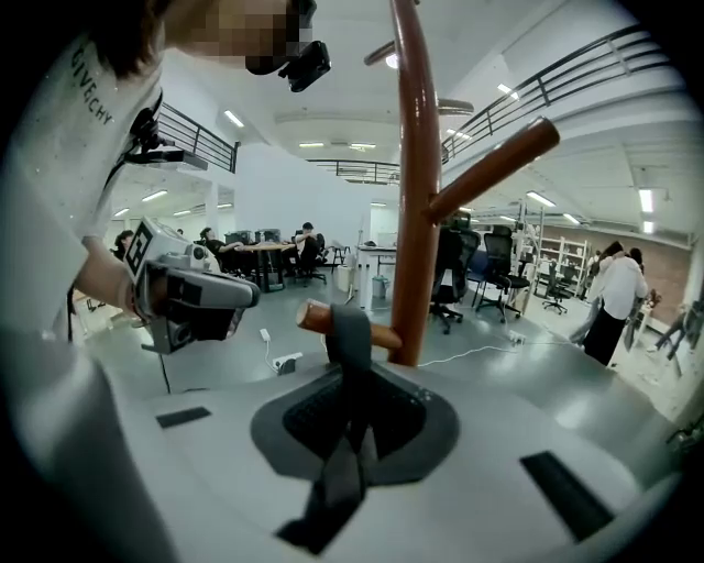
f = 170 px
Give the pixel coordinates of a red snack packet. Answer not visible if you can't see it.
not visible
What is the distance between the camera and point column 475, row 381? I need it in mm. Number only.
931
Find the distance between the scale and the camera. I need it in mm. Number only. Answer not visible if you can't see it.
not visible
